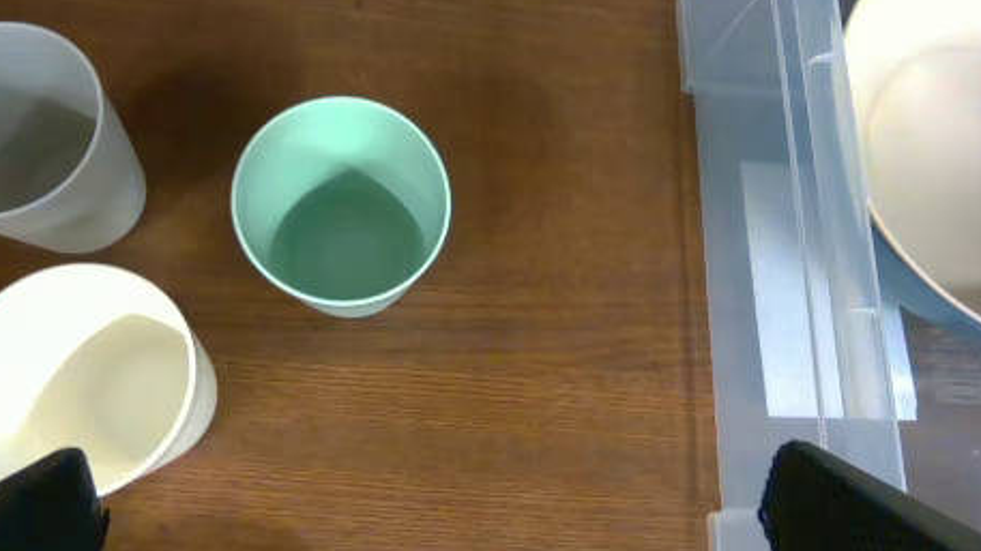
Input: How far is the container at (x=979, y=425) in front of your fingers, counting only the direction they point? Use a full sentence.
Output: The container at (x=979, y=425) lies ahead of the gripper tips, along the gripper axis, by 18.0 cm.
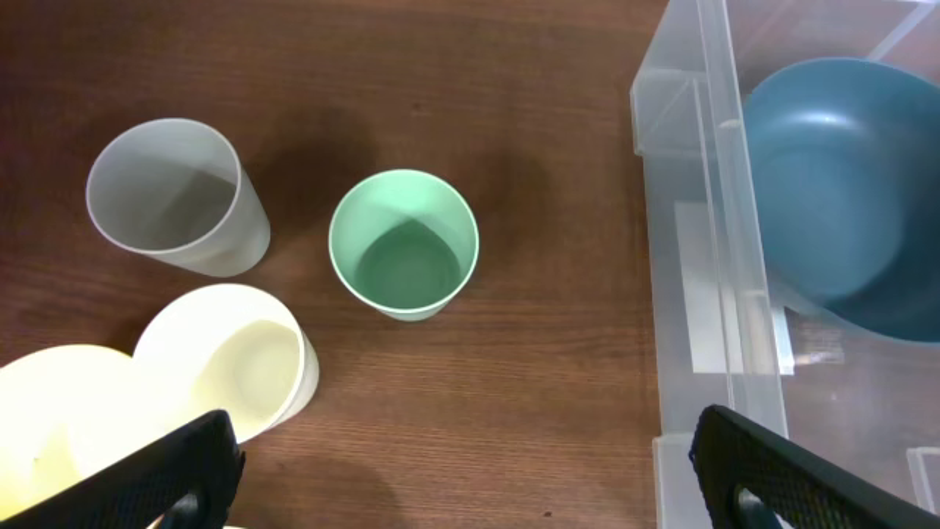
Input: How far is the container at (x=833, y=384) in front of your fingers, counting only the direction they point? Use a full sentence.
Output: The container at (x=833, y=384) lies ahead of the gripper tips, along the gripper axis, by 18.4 cm.
